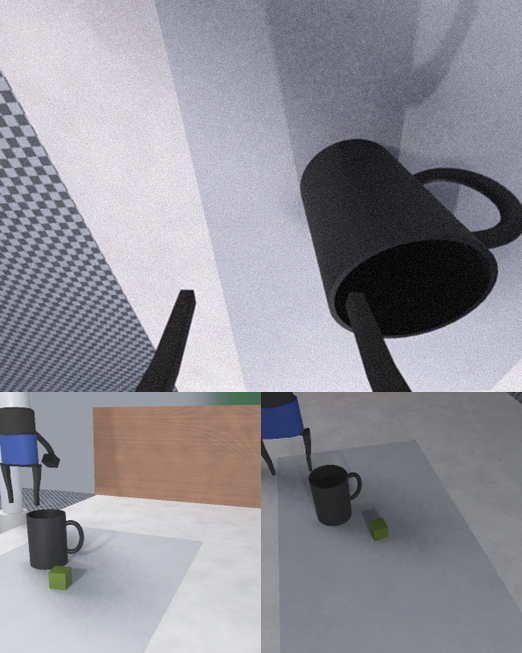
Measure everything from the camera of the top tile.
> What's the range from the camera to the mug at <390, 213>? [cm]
Close to 12.3 cm.
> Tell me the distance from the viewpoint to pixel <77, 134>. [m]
Somewhere near 0.195 m.
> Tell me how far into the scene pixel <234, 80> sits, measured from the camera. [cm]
Maybe 17.5 cm.
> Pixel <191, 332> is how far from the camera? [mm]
341 mm or so.
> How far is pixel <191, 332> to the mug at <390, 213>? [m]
It comes to 0.315 m.
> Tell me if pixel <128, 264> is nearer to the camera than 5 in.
nope
